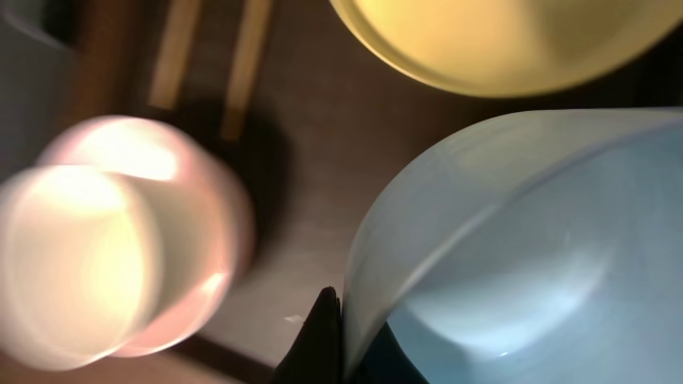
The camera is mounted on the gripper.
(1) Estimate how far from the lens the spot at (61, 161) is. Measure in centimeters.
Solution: approx. 17.5 centimeters
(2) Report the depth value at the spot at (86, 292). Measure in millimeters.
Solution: approx. 125 millimeters
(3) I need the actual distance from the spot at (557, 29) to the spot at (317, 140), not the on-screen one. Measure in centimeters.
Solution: approx. 13.1 centimeters
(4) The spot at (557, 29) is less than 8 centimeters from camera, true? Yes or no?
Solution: no
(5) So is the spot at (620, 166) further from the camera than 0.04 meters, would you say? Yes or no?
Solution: yes
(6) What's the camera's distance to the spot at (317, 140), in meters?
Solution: approx. 0.195 meters
